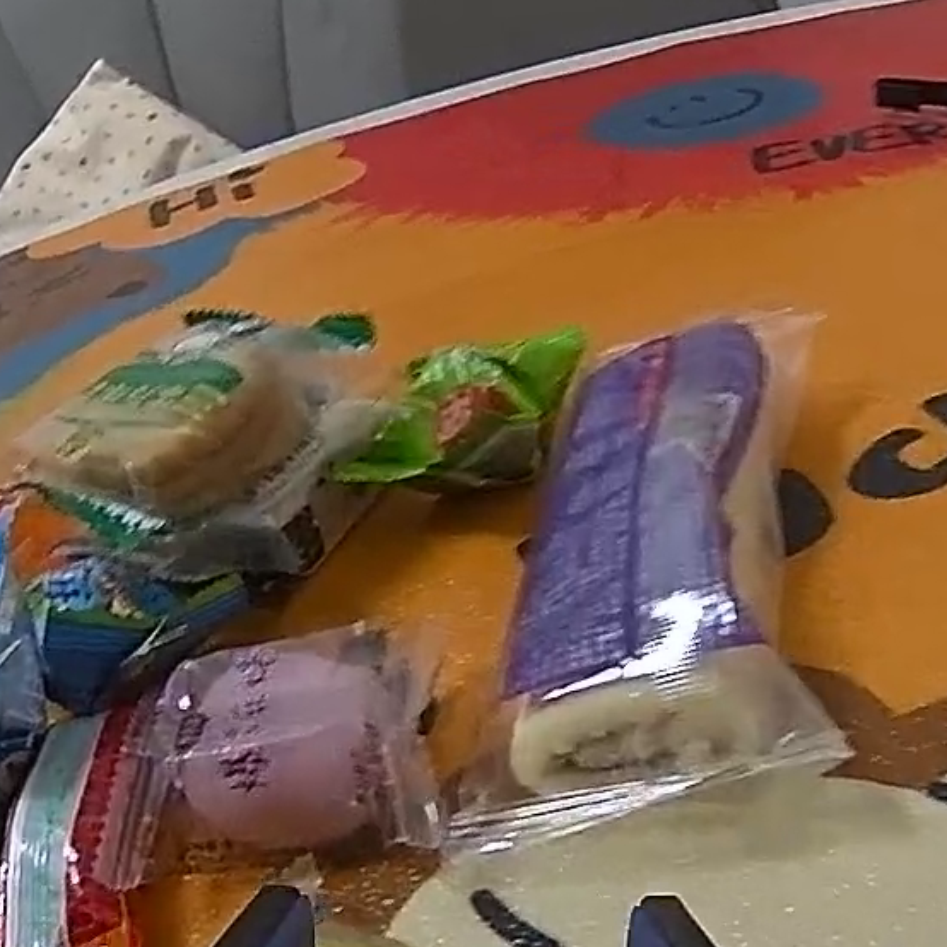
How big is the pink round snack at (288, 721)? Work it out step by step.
True size ≈ 3.6 cm
Edges: (269, 849), (299, 649)
Size in the image = √((299 - 269)² + (849 - 649)²) = 202 px
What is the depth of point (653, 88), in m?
0.526
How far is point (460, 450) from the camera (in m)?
0.280
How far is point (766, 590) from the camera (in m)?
0.211
